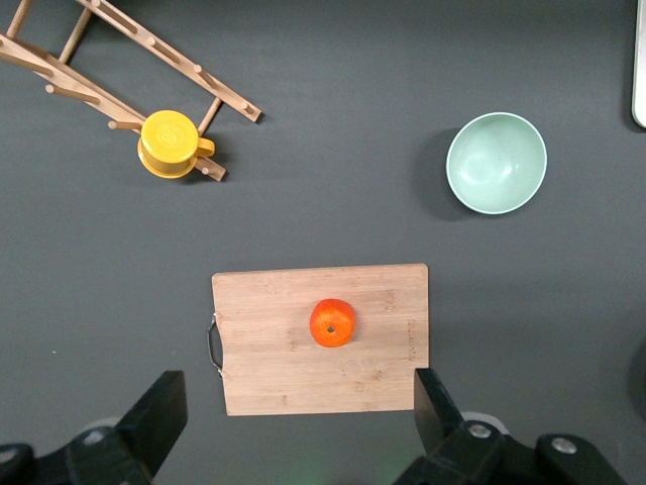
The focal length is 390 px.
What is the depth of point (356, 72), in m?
0.560
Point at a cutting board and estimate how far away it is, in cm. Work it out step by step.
Position in the image: (277, 371)
Edge pixels: (222, 345), (428, 336)
Span in pixels = √((428 - 222)² + (345 - 336)²) = 206 px
Physical span ≈ 32.6 cm
Depth = focal length · physical span / span in pixels = 390 · 32.6 / 206 = 61.7 cm
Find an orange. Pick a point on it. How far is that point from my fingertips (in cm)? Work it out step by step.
Where the fingertips would meet: pixel (301, 394), depth ≈ 16.4 cm
Orange: pixel (333, 315), depth ≈ 55.4 cm
Ahead = object depth - fingertip depth = 55.4 - 16.4 = 39.0 cm
Right of the fingertips ≈ 2.1 cm
Down from the fingertips ≈ 3.5 cm
Straight-line distance = √(ahead² + right² + down²) = √(39.0² + 2.1² + 3.5²) = 39.2 cm
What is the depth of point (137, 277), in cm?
61.7
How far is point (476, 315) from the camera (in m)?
0.614
